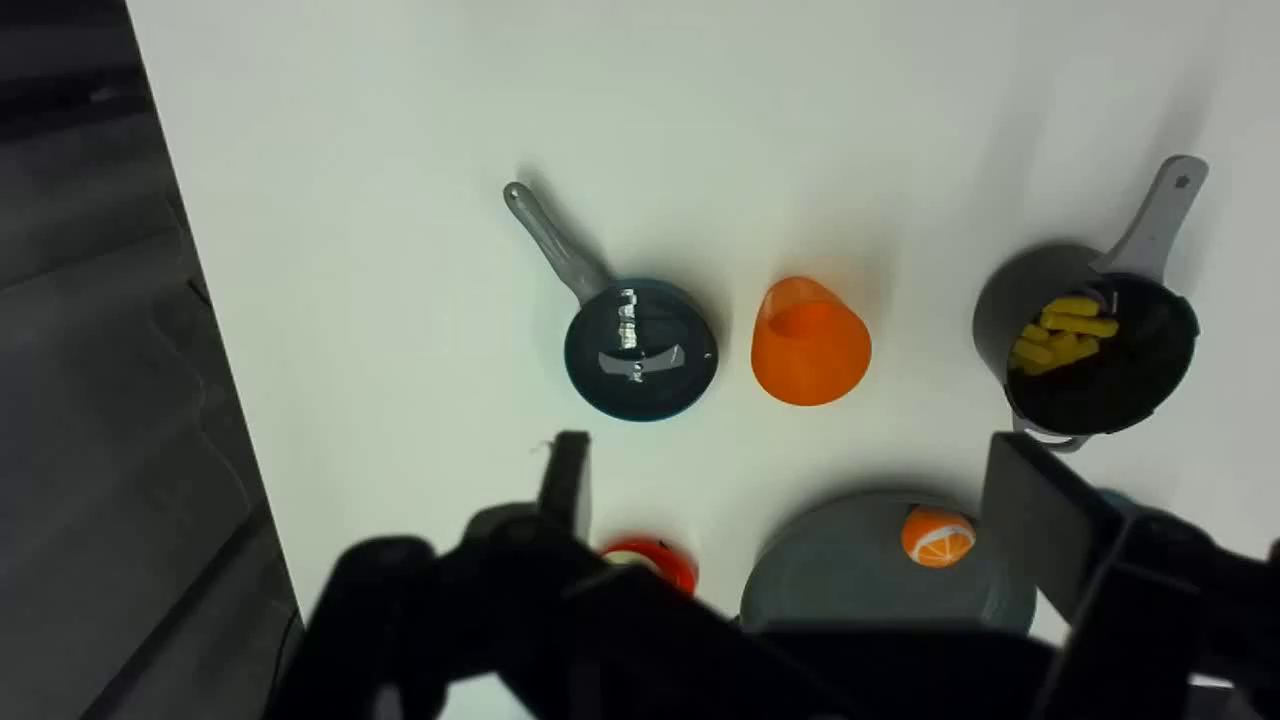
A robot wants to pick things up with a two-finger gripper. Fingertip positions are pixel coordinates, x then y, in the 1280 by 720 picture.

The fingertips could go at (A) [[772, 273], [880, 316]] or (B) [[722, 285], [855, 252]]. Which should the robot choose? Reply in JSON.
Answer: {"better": "A", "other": "slips"}

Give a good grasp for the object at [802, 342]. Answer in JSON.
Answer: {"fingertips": [[743, 357], [870, 319]]}

